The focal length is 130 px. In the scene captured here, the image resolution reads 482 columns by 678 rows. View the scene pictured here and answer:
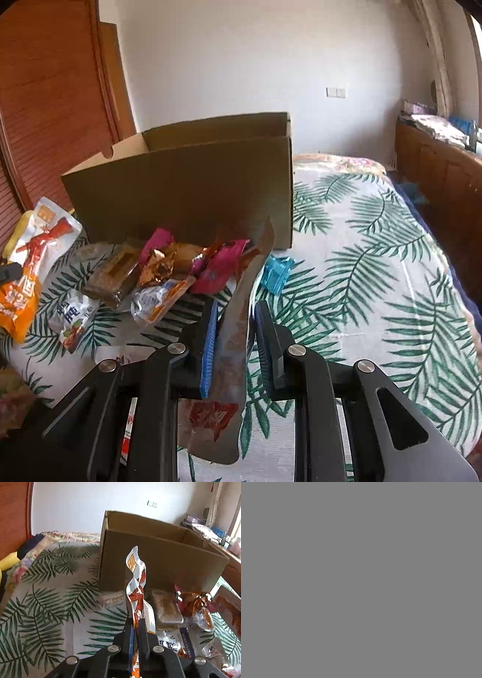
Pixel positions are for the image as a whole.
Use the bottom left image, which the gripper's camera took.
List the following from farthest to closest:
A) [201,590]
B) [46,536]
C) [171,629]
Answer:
1. [46,536]
2. [201,590]
3. [171,629]

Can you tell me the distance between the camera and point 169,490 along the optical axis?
1.682 m

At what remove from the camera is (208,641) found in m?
0.194

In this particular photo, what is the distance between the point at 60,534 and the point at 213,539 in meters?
1.818

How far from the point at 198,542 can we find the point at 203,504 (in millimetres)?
2252

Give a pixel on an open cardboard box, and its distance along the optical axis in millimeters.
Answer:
(160,560), 231 millimeters

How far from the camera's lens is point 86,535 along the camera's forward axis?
4.048ft

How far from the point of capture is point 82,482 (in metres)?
1.493

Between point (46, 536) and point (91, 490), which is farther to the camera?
point (91, 490)

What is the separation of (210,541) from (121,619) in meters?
1.737

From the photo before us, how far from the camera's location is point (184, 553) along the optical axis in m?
0.226

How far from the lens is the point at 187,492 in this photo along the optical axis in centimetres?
168.7

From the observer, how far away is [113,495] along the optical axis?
66.74 inches

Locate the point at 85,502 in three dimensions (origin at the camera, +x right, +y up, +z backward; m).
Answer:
(-0.551, 1.130, -1.704)

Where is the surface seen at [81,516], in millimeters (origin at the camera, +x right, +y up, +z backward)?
(-620, 960, -1818)

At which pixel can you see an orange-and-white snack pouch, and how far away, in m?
[136,578], 0.135 m

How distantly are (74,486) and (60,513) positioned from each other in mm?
458

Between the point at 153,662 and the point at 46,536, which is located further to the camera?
the point at 46,536

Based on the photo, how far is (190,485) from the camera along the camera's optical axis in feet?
5.254
